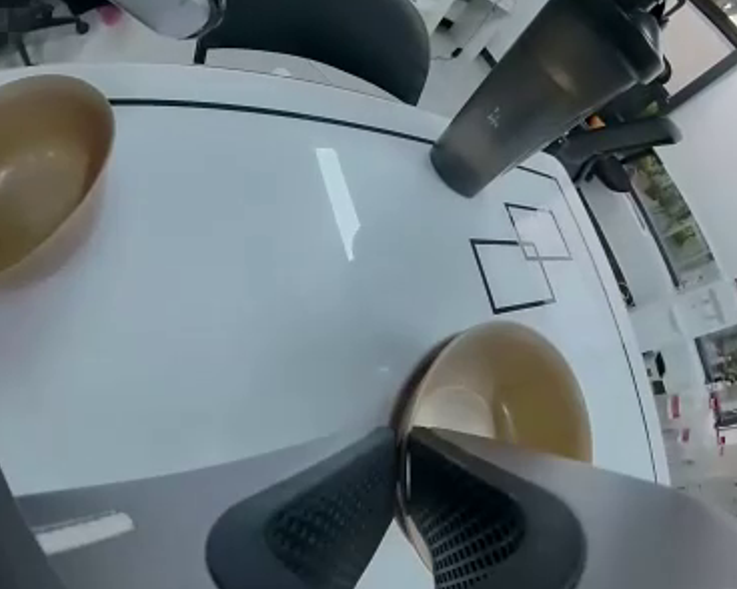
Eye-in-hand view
In this photo, of pixel (627, 167) and pixel (317, 329), the one closer to the camera is pixel (317, 329).
Pixel (335, 267) has a depth from the camera of 18.8 cm.
The camera is separated from pixel (527, 233) by 28.5 cm.
Of pixel (587, 355) and pixel (275, 383), the more remote from the camera is pixel (587, 355).
A straight line from pixel (317, 329) to pixel (279, 13) would be 58.3 cm long.
The depth of pixel (279, 13) is 40.8 cm.
The distance of pixel (335, 267) from pixel (275, 383) is about 7.7 cm.
